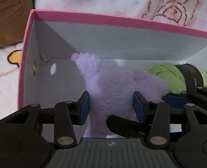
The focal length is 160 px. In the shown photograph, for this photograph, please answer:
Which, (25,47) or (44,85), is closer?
(25,47)

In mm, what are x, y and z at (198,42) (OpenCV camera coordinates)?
(153, -62, 216)

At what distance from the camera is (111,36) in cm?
17.9

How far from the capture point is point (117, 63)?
25.1cm

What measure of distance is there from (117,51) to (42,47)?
103mm

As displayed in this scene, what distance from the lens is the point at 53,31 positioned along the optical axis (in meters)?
0.156

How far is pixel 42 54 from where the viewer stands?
8.08 inches

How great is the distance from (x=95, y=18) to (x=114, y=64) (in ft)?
0.375

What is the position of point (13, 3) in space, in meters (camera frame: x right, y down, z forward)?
(-0.112, -0.092, 0.152)

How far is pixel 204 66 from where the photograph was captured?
249mm

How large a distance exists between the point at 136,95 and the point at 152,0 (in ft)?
0.403

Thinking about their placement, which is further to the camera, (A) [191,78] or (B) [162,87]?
(A) [191,78]

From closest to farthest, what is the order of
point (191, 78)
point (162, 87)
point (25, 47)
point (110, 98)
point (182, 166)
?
point (182, 166) < point (25, 47) < point (110, 98) < point (162, 87) < point (191, 78)

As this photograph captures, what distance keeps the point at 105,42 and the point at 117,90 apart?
0.075 m

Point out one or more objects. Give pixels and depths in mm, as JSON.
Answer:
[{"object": "purple plush toy", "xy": [111, 90], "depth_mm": 143}, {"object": "pink-rimmed white box", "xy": [130, 22], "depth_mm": 156}]

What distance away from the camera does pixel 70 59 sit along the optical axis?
232 mm

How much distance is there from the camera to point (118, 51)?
0.721ft

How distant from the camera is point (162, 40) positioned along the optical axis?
199 millimetres
